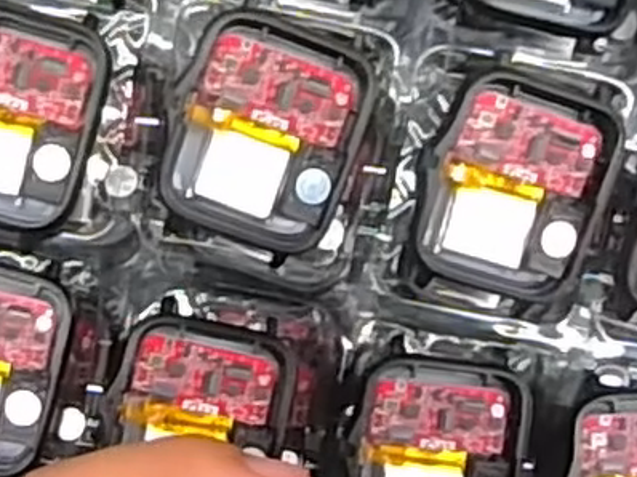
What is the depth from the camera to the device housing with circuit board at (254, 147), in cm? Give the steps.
Edges: (296, 24), (218, 234)
Physical size parallel to the image plane: about 4.6 cm
Size in the image = sqrt((296 - 218)^2 + (234 - 24)^2) = 224 px
Focal length: about 1000 px
Distance from the camera = focal length * physical size / size in the image = 1000 * 4.6 / 224 = 20.5 cm
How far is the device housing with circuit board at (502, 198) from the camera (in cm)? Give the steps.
Edges: (549, 82), (473, 288)
Physical size parallel to the image plane: about 4.6 cm
Size in the image = sqrt((549 - 473)^2 + (288 - 82)^2) = 220 px
Distance from the camera = focal length * physical size / size in the image = 1000 * 4.6 / 220 = 20.9 cm
